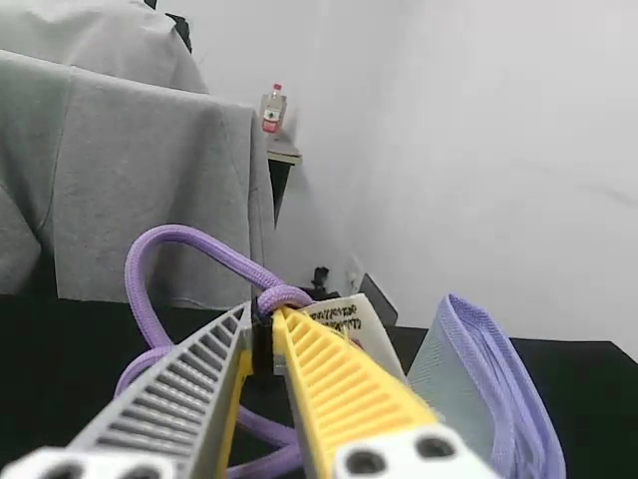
farther one between the point at 41,76 and the point at 517,183 ... point at 517,183
the point at 620,275 distance to camera (cm) ... 72.5
range the point at 41,76 to the point at 560,295 (cm) ... 88.6
measured depth of the point at 603,125 (cm) ... 76.9
distance camera to the point at 560,295 (cm) ... 82.9
the point at 558,268 camera range (cm) ... 83.8
the point at 546,235 distance from lens (cm) ... 86.7
